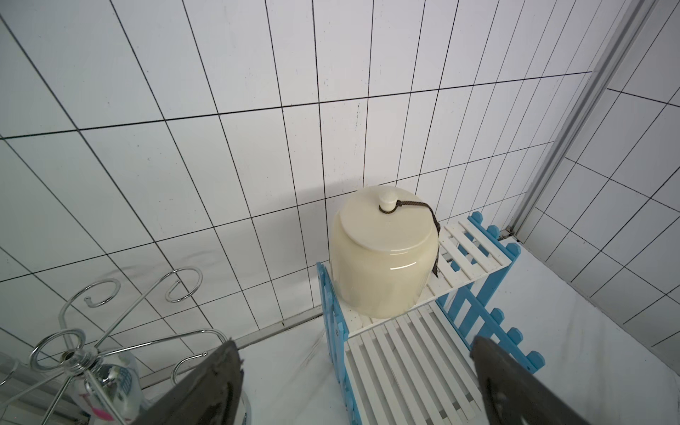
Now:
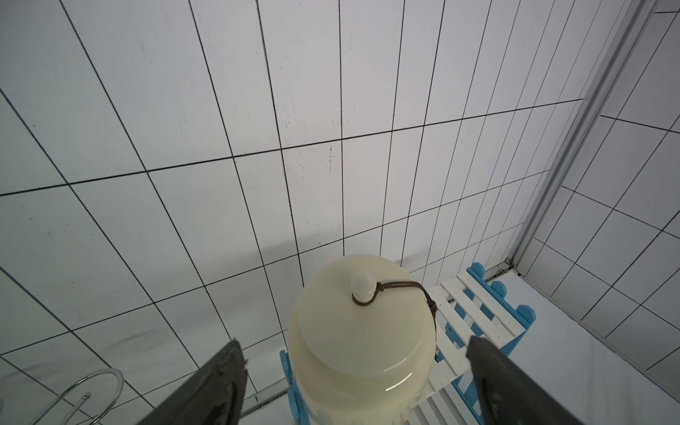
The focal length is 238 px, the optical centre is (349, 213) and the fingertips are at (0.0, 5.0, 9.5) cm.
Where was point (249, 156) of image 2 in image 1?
[294, 107]
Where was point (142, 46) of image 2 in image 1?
[225, 11]
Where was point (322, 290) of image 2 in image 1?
[357, 203]
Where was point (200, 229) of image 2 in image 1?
[252, 168]
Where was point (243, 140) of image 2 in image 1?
[290, 93]
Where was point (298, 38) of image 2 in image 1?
[340, 6]
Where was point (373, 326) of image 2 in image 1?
[394, 225]
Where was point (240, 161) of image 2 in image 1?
[287, 111]
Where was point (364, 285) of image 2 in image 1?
[388, 198]
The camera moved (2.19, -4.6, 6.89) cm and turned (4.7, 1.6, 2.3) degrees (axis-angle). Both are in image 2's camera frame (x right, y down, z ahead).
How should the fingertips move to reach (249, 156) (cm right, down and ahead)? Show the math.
Same point in image 1: (294, 107)
Lens distortion: small
Without the rotation = (294, 107) rotated by (-4.7, -1.6, -2.3) degrees = (285, 131)
Disparity in x = 285 - 249 = 36 px
Pixels from centre = 285 - 349 = -64 px
Depth = (focal length · move right - pixels from centre · move ahead) / disparity = (238 · 2.19 - (-64) · 6.89) / 36 = (521.22 - (-440.96)) / 36 = 962.18 / 36 = 26.7 cm
Right of the camera ≈ -11.3 cm
Down from the camera ≈ -5.9 cm
From the fingertips = (right, down, depth) - fingertips = (-11.3, -5.9, 26.7) - (0.0, 5.0, 9.5) = (-11.3, -10.9, 17.2) cm
If I closed now, would that point be between the fingertips? no
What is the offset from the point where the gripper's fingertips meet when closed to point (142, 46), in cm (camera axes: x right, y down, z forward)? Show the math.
Same point in image 1: (225, 11)
Lens distortion: small
Without the rotation = (225, 11) rotated by (-4.7, -1.6, -2.3) degrees = (217, 45)
Disparity in x = 217 - 142 = 75 px
Pixels from centre = 217 - 349 = -132 px
Depth = (focal length · move right - pixels from centre · move ahead) / disparity = (238 · 2.19 - (-132) · 6.89) / 75 = (521.22 - (-909.48)) / 75 = 1430.7 / 75 = 19.1 cm
Right of the camera ≈ -16.7 cm
Down from the camera ≈ -12.5 cm
From the fingertips = (right, down, depth) - fingertips = (-16.7, -12.5, 19.1) - (0.0, 5.0, 9.5) = (-16.7, -17.5, 9.6) cm
If I closed now, would that point be between the fingertips? no
